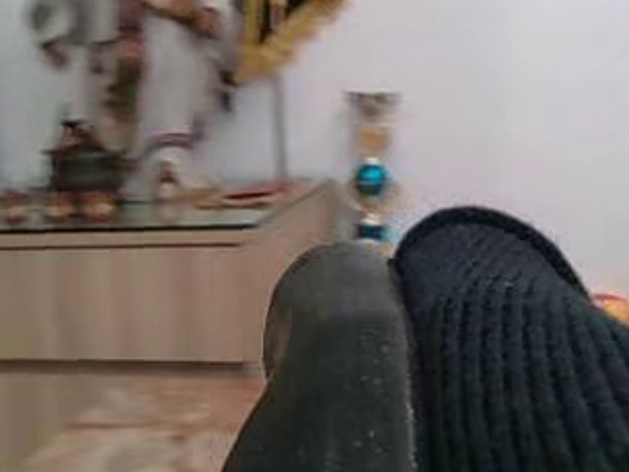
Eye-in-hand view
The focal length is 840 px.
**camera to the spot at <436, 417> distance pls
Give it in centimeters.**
6.6 cm

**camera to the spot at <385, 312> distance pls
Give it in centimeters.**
7.5 cm

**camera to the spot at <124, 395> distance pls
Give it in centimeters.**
89.1 cm

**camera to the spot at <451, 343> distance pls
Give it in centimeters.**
6.7 cm

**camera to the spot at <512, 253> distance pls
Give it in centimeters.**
8.5 cm

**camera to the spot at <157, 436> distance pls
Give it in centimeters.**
77.2 cm

